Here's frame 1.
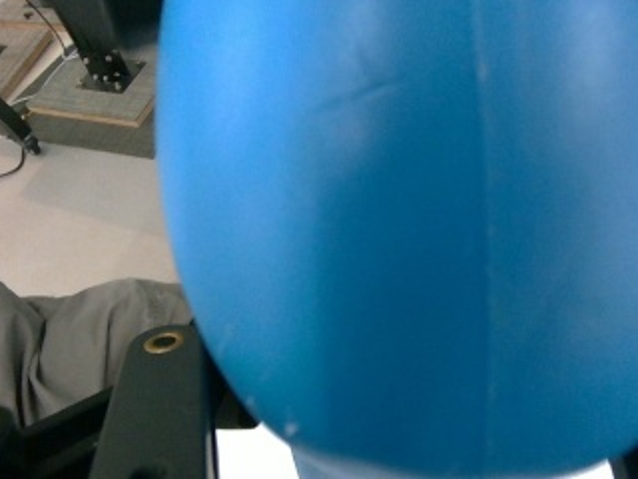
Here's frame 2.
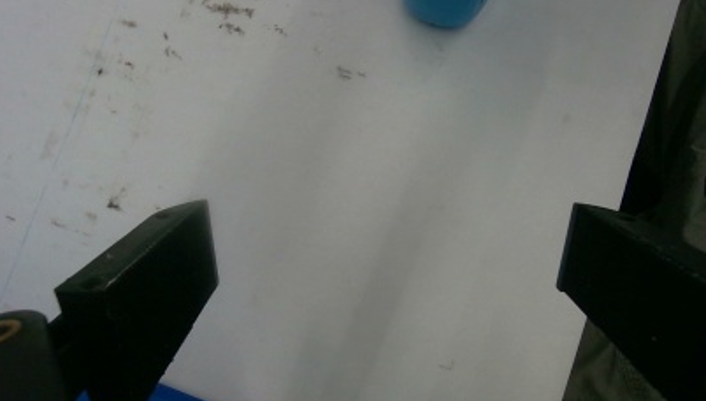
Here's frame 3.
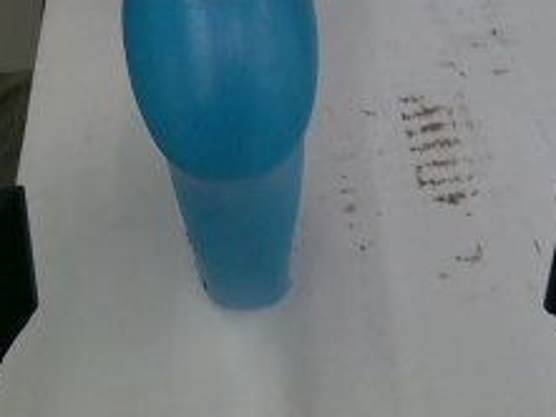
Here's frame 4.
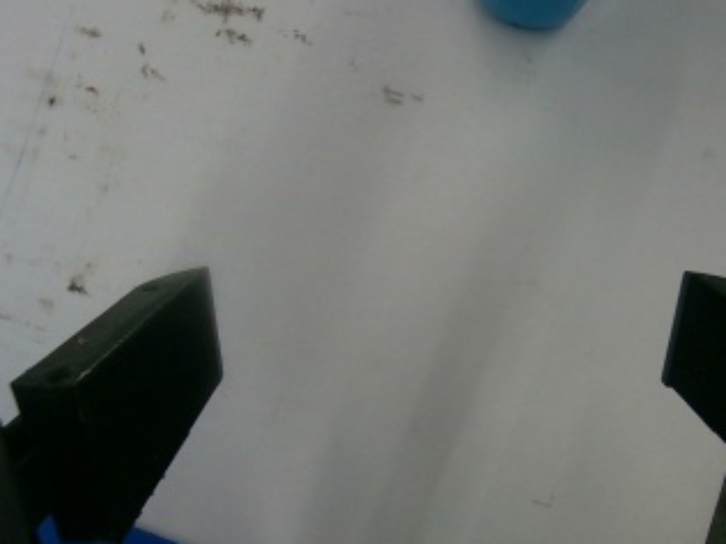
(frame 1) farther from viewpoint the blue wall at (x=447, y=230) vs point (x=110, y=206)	point (x=110, y=206)
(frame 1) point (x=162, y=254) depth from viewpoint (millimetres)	1126
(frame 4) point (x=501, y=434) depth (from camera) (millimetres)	182
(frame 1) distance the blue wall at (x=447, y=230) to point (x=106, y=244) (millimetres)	1246
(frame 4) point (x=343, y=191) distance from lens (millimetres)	192
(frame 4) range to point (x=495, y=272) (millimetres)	186
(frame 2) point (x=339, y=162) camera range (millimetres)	203
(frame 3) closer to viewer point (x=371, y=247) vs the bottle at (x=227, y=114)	bottle at (x=227, y=114)
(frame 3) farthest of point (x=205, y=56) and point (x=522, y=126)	point (x=522, y=126)
